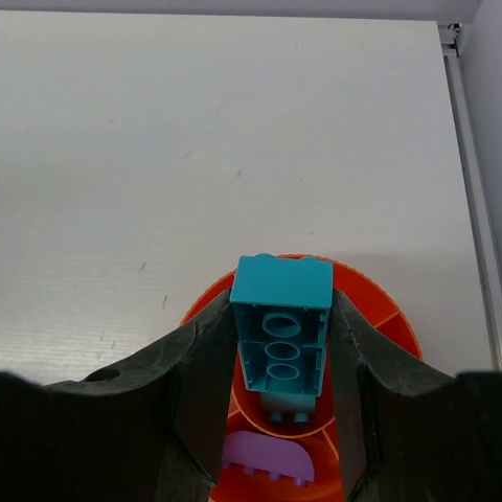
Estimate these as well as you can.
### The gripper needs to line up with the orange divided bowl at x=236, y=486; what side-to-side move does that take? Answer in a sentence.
The lateral move that lines the hand up with the orange divided bowl is 2.8 cm left.

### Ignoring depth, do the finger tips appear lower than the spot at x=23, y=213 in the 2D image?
Yes.

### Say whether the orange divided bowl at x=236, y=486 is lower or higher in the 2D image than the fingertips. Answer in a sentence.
The orange divided bowl at x=236, y=486 is lower in the 2D image.

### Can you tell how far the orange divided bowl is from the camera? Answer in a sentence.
The estimated depth of the orange divided bowl from the camera is 23.0 cm.

